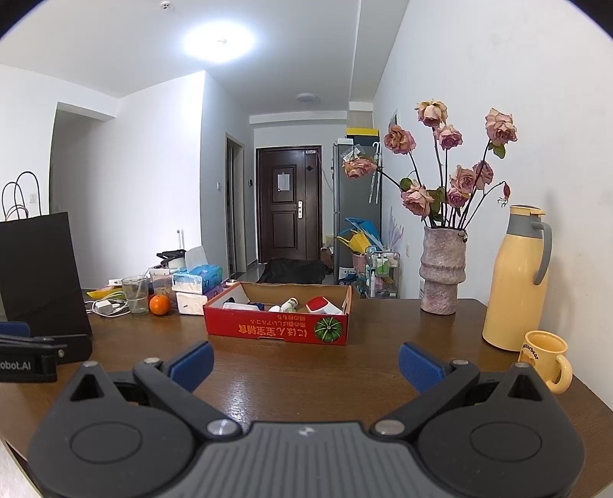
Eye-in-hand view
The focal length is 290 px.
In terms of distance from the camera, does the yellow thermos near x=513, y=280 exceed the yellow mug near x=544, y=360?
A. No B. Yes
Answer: B
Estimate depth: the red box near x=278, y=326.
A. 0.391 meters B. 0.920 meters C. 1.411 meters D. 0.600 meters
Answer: D
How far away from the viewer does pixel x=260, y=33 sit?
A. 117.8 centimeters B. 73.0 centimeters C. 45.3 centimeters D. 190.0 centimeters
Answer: D
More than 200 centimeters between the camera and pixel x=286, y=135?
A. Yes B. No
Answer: A
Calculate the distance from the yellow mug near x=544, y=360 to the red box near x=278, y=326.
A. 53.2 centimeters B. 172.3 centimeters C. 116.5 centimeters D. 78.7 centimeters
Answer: A
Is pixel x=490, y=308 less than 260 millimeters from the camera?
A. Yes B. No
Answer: B
